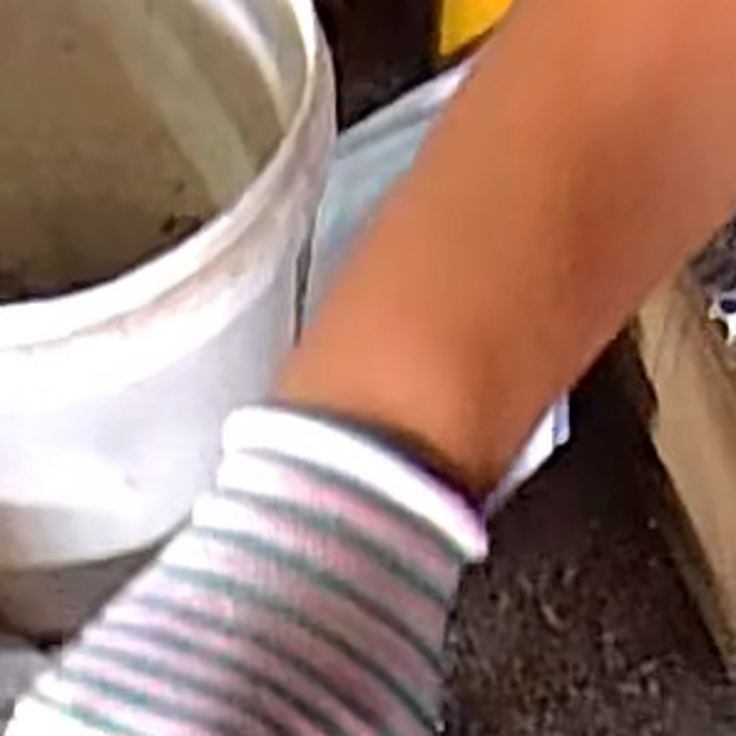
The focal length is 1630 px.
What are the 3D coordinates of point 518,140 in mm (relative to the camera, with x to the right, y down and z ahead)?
(34, -51, 376)

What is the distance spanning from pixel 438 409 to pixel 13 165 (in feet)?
2.095

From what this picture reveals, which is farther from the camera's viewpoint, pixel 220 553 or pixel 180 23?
pixel 180 23

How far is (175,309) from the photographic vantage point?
65.1 cm

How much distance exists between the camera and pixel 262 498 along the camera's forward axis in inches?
14.20

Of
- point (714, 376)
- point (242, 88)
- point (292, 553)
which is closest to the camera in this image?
point (292, 553)

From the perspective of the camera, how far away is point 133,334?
64.8 cm

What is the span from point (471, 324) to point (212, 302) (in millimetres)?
307

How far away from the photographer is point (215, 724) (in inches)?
12.16

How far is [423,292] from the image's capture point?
1.199ft

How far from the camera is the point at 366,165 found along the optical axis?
106.3 centimetres

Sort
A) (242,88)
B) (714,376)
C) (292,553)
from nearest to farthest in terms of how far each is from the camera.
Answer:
(292,553)
(714,376)
(242,88)

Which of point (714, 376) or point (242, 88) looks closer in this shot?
point (714, 376)

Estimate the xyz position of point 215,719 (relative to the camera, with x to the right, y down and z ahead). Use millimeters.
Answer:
(-30, 68, 309)

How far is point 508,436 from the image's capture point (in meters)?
0.369

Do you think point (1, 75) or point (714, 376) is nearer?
point (714, 376)

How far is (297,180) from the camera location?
0.676 m

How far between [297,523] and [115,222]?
657mm

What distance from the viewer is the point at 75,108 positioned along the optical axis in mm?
937

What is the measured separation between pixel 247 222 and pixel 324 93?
0.074m

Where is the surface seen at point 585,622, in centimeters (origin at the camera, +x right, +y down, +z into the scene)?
(12.0, 14.1, 89.3)

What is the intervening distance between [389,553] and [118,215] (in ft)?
2.160
